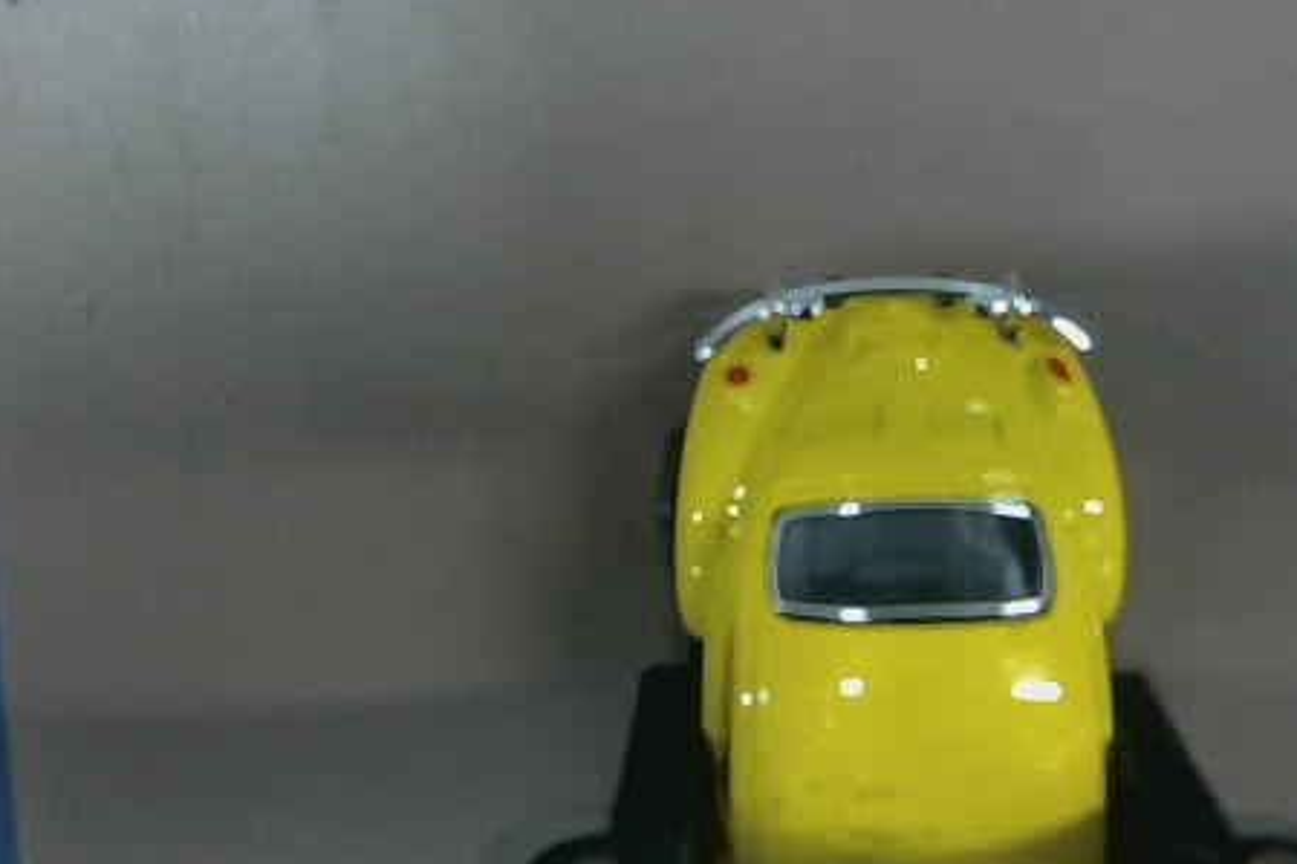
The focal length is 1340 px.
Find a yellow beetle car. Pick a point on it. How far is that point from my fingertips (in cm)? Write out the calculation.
Where the fingertips would meet: at (891, 750), depth ≈ 16.0 cm
Yellow beetle car: at (899, 524), depth ≈ 12.9 cm
Forward = object depth − fingertip depth = 12.9 − 16.0 = -3.1 cm
Right of the fingertips ≈ -0.2 cm
Down from the fingertips ≈ -3.3 cm
Straight-line distance = √(forward² + right² + down²) = √((-3.1)² + (-0.2)² + (-3.3)²) = 4.5 cm
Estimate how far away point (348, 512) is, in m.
0.167
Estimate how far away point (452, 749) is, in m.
0.167
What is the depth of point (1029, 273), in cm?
15.8
